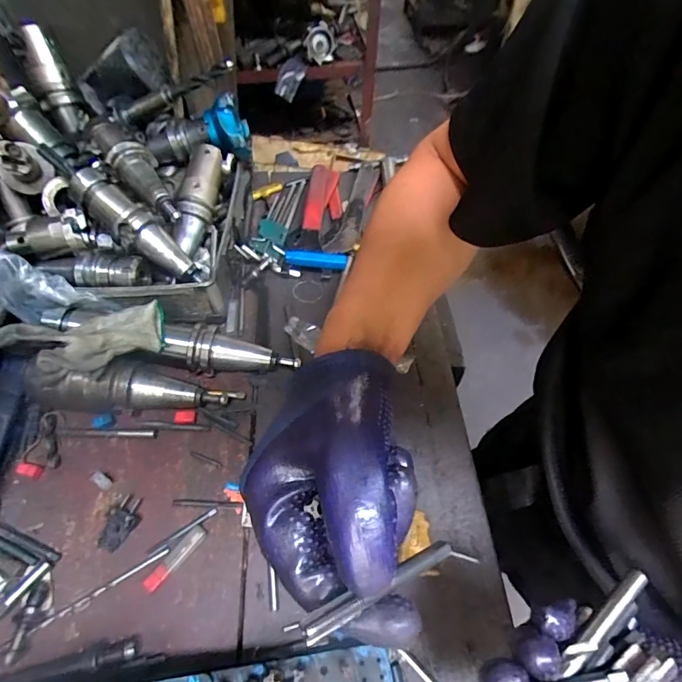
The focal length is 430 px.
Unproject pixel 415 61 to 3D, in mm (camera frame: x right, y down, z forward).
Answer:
(407, -1522, 2415)

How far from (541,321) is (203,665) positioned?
4.955ft

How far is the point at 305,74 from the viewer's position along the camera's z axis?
1326mm

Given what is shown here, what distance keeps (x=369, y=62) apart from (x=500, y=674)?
1528 mm

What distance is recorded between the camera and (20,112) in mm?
593

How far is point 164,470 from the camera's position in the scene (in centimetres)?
45.5

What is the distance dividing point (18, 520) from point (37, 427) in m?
0.099

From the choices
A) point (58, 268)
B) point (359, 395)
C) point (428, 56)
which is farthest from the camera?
point (428, 56)

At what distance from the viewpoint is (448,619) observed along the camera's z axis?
0.384 metres

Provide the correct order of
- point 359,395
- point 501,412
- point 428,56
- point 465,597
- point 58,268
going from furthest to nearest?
point 428,56 > point 501,412 > point 58,268 > point 465,597 > point 359,395

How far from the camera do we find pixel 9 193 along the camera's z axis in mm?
543

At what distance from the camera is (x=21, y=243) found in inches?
19.96

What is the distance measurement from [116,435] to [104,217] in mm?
256

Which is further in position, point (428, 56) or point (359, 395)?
point (428, 56)

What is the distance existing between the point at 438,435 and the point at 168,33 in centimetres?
64.9

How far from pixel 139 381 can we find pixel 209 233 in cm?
22.8

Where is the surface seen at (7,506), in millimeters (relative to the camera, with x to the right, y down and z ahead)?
(-339, 168, 427)

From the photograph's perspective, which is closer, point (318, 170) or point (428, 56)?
point (318, 170)

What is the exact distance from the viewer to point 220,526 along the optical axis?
1.378ft

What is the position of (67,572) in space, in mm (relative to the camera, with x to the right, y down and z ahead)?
(-256, 217, 393)

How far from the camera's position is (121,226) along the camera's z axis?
49.8 centimetres

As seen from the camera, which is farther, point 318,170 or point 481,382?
point 481,382

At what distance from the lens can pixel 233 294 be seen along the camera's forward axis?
599 millimetres
